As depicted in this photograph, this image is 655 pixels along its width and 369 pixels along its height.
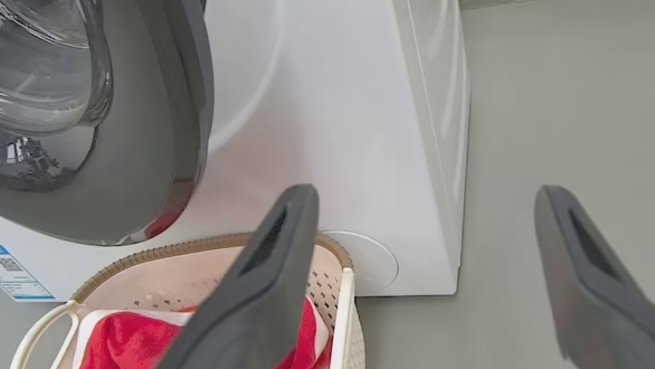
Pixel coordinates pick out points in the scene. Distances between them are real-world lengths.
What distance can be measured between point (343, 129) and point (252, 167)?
10.6 cm

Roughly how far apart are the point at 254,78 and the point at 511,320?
1.230ft

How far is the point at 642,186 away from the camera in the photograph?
2.249 ft

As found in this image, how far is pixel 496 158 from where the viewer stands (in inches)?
31.87

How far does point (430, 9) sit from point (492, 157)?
1.077ft

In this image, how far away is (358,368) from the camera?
0.52 meters

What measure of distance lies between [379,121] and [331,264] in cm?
16.1

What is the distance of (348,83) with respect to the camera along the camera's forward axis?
45.4 centimetres

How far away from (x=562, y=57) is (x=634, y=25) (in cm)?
17.2

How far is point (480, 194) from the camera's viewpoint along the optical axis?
29.92 inches

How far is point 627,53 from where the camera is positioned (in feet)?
3.07

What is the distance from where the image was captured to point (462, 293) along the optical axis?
2.105 feet

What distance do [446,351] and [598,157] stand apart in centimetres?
37.5

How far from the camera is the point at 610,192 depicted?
692 millimetres

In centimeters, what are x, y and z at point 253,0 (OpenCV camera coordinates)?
(-5.8, -14.5, 44.1)

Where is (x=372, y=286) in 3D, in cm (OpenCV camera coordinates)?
(5.2, 11.6, 63.5)

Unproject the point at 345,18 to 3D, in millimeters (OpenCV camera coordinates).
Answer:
(14, -126, 415)

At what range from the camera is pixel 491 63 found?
103.1 cm
